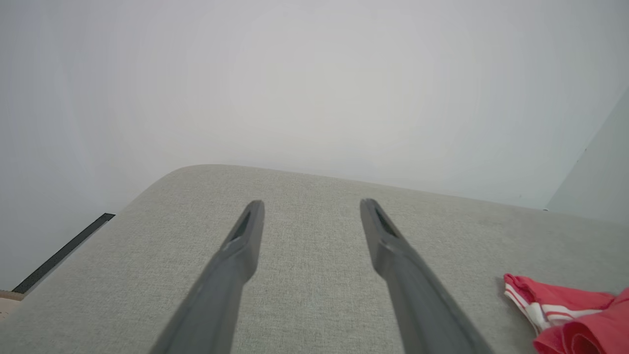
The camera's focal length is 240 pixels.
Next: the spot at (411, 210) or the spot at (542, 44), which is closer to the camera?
spot at (411, 210)
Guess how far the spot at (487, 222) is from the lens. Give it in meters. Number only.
0.396
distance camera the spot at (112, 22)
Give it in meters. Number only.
0.518
